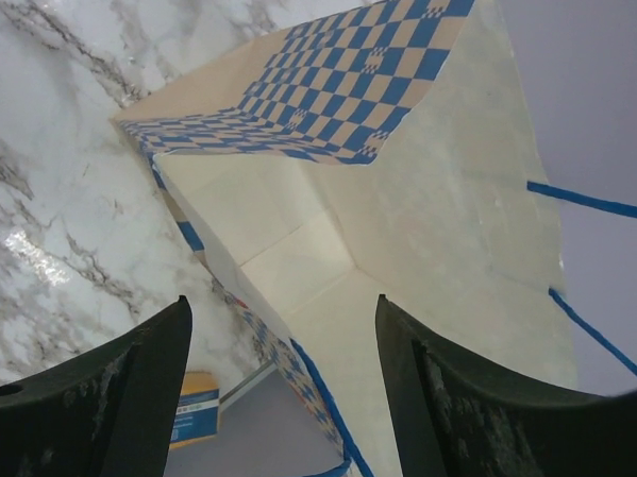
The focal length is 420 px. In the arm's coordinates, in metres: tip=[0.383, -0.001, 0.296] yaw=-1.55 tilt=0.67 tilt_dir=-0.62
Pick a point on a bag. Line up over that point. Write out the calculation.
Bag: pixel (378, 115)
Spot straight below the gripper: (161, 184)
Error right in the picture ≈ 0.050 m
Error up in the picture ≈ 0.065 m
Picture right, in the arm's axes = (cos(yaw), sin(yaw)) = (cos(-1.55), sin(-1.55)) = (0.021, -1.000)
Picture up, in the arm's axes = (-sin(yaw), cos(yaw)) = (1.000, 0.021)
Move = error right × picture right + error up × picture up = 0.050 × (0.021, -1.000) + 0.065 × (1.000, 0.021) = (0.066, -0.049) m
Goal = tip + move = (0.383, -0.001) + (0.066, -0.049) = (0.449, -0.050) m
Distance to move = √(0.066² + (-0.049)²) = 0.082 m
Already lined up (within 0.02 m)? 0.082 ≥ 0.02, so no
